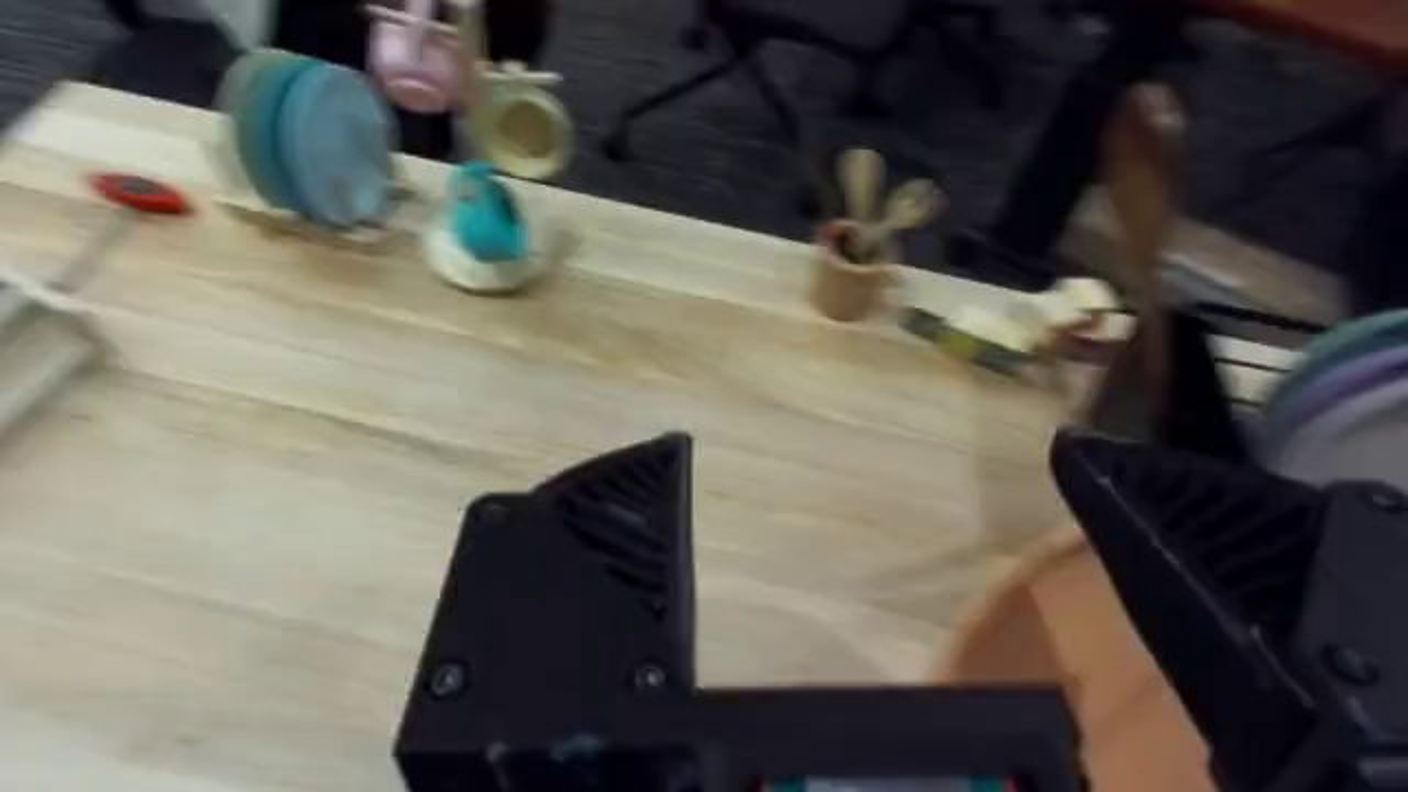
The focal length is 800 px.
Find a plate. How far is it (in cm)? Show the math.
Location: (335, 122)
Opposite edges: (335, 67), (335, 225)
Apparent size = 225 - 67 = 158 px
Physical size ≈ 11.6 cm
Depth = focal length · physical size / apparent size = 800 · 11.6 / 158 = 58.7 cm
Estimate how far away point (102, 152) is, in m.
0.687
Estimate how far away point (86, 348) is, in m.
0.560
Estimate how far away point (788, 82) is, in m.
2.346
